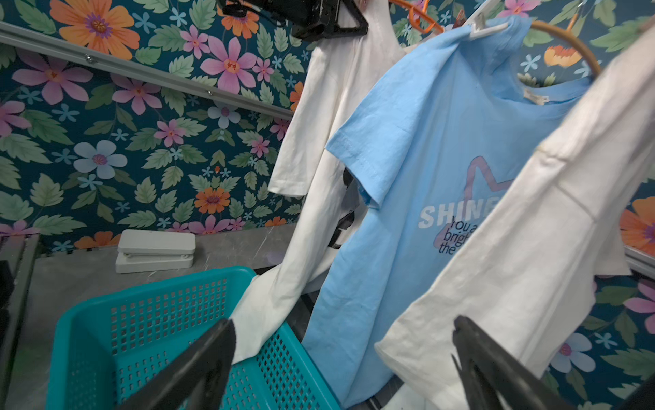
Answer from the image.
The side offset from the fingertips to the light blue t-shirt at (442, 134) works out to 0.129 m right.
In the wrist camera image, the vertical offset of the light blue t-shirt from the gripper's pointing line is 0.027 m up.
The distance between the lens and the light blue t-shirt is 0.291 m.
